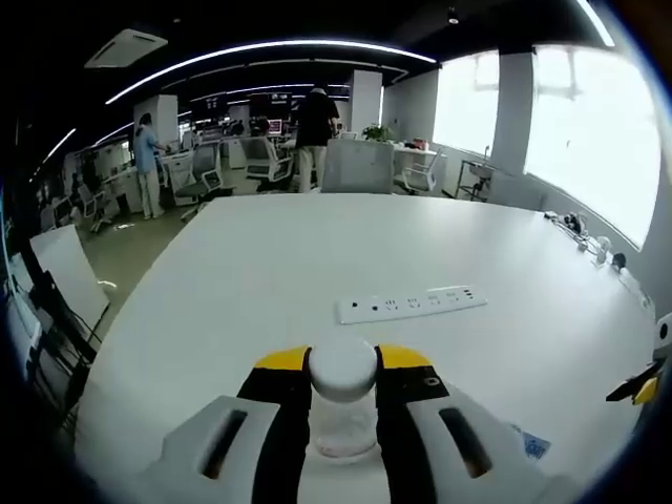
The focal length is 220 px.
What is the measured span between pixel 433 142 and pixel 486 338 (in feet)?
14.24

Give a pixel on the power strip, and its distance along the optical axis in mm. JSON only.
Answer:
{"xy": [412, 303], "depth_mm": 362}

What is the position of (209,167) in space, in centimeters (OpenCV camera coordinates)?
(-181.1, -111.6, 245.5)

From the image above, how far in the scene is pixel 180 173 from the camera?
2375 millimetres

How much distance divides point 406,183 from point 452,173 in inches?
55.19

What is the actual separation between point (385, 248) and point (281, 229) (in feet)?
0.89

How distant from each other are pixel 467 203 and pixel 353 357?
3.307ft

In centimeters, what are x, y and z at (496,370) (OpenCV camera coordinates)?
(22.8, 18.0, 23.7)

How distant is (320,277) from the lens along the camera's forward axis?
41.3 centimetres

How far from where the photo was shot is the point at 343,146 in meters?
1.34

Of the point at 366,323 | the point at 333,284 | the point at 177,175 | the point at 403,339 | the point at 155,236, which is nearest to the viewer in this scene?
the point at 403,339

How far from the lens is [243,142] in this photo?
218.6 cm

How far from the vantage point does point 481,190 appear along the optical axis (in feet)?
7.79

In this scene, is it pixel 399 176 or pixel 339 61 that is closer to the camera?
pixel 399 176

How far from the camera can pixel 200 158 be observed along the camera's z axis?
2339mm

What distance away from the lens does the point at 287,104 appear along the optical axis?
2.63m

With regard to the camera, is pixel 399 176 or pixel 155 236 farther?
pixel 399 176

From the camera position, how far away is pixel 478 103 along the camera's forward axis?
7.666 ft

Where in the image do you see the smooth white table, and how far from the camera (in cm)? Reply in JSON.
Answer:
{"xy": [264, 284], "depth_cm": 38.8}
